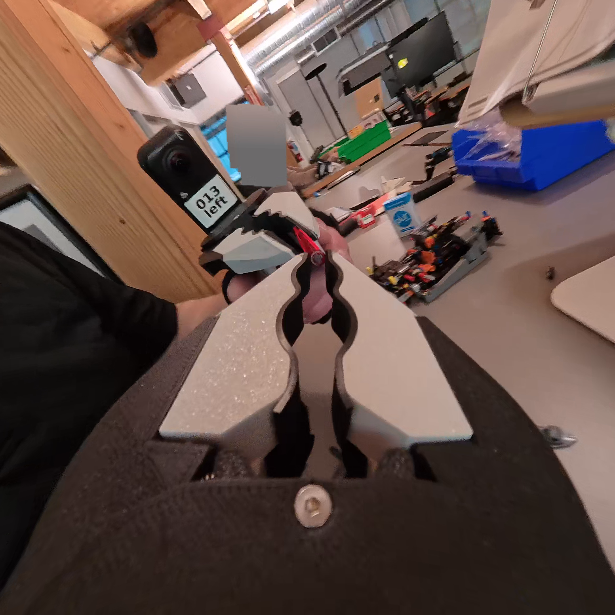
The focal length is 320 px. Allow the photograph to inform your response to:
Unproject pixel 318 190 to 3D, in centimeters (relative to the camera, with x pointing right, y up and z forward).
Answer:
(6.7, 69.1, 180.7)

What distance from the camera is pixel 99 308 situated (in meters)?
0.384

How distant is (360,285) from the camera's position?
108 mm

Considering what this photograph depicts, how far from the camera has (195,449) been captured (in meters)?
0.064

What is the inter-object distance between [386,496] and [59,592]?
1.79 inches

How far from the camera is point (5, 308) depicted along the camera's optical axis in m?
0.264

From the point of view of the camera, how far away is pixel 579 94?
17.1 centimetres

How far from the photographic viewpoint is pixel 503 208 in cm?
47.0

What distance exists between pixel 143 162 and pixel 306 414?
0.279 m

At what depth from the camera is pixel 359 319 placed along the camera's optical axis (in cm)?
9.4

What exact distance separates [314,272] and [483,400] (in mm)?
196

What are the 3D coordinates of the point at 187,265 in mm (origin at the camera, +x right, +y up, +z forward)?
(-250, 93, 670)

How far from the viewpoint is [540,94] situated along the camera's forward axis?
0.190 meters

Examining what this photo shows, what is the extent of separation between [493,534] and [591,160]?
1.944ft

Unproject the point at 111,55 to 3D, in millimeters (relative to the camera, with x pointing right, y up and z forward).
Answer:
(-2421, 3140, 3807)

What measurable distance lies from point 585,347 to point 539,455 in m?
0.244

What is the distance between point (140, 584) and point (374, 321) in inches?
2.78

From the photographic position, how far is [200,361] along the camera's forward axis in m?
0.081
